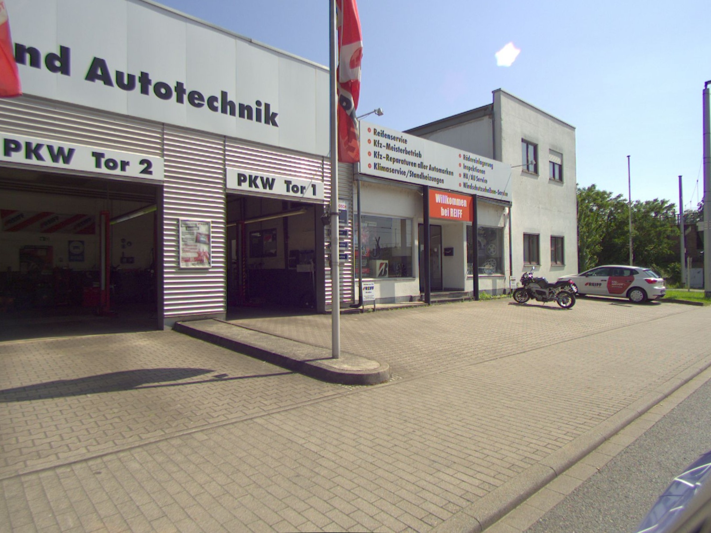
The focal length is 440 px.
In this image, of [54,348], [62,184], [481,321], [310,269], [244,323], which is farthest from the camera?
[62,184]

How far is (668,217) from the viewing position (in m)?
41.4

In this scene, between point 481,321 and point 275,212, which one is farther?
point 275,212

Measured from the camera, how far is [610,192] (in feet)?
145

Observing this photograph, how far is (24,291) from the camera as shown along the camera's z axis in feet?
46.1

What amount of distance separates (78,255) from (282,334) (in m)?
11.4

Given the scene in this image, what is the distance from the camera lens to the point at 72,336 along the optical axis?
8.37 metres

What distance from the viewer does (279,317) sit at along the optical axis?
11.3m

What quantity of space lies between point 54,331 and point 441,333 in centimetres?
818

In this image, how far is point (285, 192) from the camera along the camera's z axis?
11345 millimetres

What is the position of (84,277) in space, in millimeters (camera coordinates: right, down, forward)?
(-9708, 382, 15320)

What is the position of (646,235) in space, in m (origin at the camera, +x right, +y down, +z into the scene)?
(26.05, -2.69, 40.94)

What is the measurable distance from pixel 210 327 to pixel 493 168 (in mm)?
13491

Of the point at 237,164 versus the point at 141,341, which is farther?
the point at 237,164

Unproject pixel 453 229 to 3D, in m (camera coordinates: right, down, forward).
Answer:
(3.83, -1.41, 17.58)

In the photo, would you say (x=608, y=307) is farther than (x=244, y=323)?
Yes

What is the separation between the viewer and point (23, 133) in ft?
24.7

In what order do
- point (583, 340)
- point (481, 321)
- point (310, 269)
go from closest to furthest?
1. point (583, 340)
2. point (481, 321)
3. point (310, 269)

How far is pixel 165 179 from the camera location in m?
9.23

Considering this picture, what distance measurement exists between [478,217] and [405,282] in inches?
199

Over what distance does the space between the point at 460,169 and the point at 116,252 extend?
13.6 m

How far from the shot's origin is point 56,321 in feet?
36.0

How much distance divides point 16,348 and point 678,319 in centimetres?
1586
